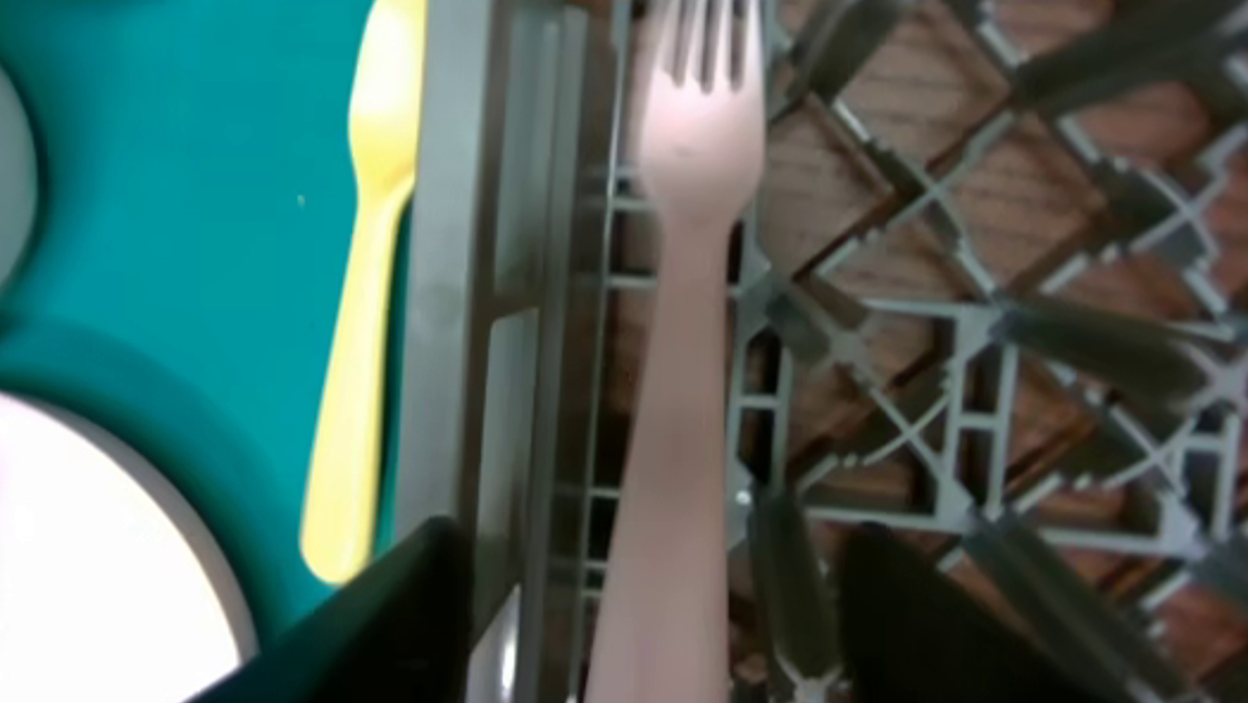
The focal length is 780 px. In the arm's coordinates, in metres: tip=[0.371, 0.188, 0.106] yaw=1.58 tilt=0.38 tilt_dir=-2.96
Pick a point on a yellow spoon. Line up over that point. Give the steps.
Yellow spoon: pixel (389, 67)
Spot straight below the gripper: (678, 393)
Offset right in the image ≈ -0.075 m
Offset up in the image ≈ 0.082 m
Image right, in the arm's axes = (cos(yaw), sin(yaw)) = (cos(1.58), sin(1.58)) = (-0.009, 1.000)
Image up, in the arm's axes = (-sin(yaw), cos(yaw)) = (-1.000, -0.009)
Move = offset right × image right + offset up × image up = -0.075 × (-0.009, 1.000) + 0.082 × (-1.000, -0.009) = (-0.081, -0.076) m
New position = tip + move = (0.371, 0.188) + (-0.081, -0.076) = (0.290, 0.112) m
Distance to move = √((-0.081)² + (-0.076)²) = 0.111 m
Lined up before moving (within 0.02 m)? 0.111 ≥ 0.02, so no
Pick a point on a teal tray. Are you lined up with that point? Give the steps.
Teal tray: pixel (177, 51)
Spot straight below the gripper: (678, 393)
Offset right in the image ≈ -0.142 m
Offset up in the image ≈ 0.090 m
Image right, in the arm's axes = (cos(yaw), sin(yaw)) = (cos(1.58), sin(1.58)) = (-0.009, 1.000)
Image up, in the arm's axes = (-sin(yaw), cos(yaw)) = (-1.000, -0.009)
Move = offset right × image right + offset up × image up = -0.142 × (-0.009, 1.000) + 0.090 × (-1.000, -0.009) = (-0.089, -0.143) m
New position = tip + move = (0.371, 0.188) + (-0.089, -0.143) = (0.282, 0.045) m
Distance to move = √((-0.089)² + (-0.143)²) = 0.168 m
Lined up (within 0.02 m)? 0.168 ≥ 0.02, so no
